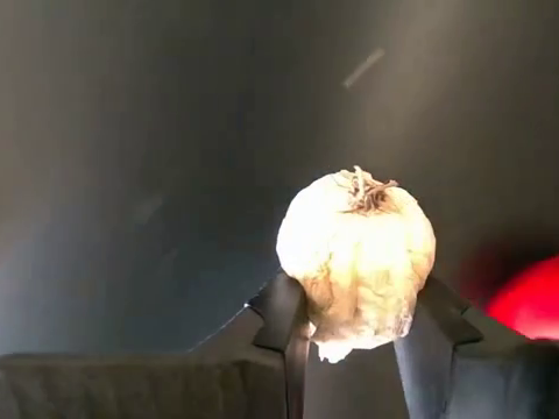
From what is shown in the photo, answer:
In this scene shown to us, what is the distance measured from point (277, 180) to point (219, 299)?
60 mm

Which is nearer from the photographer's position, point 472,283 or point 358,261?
point 358,261

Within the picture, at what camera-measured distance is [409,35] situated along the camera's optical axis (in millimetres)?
149

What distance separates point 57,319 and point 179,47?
0.14 meters

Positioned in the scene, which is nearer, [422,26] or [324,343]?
[324,343]

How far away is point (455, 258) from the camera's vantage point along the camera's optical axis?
15.9 centimetres

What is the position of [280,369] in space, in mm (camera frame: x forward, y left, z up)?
(61, 0, -26)

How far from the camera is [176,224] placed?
17.1cm

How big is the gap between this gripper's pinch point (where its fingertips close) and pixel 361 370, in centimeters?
8.5

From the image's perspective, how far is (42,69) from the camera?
0.17 m

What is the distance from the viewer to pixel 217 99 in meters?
0.16

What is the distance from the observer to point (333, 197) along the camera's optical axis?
9.1 cm

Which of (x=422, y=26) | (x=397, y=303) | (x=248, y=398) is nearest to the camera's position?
(x=248, y=398)

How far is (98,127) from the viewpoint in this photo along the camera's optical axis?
6.68 inches

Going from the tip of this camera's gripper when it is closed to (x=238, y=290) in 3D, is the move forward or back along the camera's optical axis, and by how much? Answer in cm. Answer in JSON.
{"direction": "forward", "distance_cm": 6.4}

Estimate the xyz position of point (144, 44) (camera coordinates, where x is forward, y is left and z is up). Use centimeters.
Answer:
(16.2, 5.6, 6.9)

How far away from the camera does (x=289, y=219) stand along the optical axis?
3.75 inches

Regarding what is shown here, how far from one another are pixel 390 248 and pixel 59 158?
0.507ft

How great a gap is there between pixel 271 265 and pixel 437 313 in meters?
0.10

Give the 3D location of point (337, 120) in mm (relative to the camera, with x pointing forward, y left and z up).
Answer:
(157, -24, 37)

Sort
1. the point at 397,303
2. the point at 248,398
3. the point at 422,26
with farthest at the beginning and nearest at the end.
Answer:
the point at 422,26, the point at 397,303, the point at 248,398

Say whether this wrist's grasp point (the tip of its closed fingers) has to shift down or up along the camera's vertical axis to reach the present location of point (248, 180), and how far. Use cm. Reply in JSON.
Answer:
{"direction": "up", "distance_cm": 3.2}

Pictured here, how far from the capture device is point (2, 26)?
0.553ft

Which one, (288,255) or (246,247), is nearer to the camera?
(288,255)

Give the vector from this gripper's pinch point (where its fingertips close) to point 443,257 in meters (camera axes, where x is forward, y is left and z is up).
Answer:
(0.051, -0.052, -0.001)

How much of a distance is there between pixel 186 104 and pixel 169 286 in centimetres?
8.1

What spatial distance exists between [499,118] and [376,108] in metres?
0.05
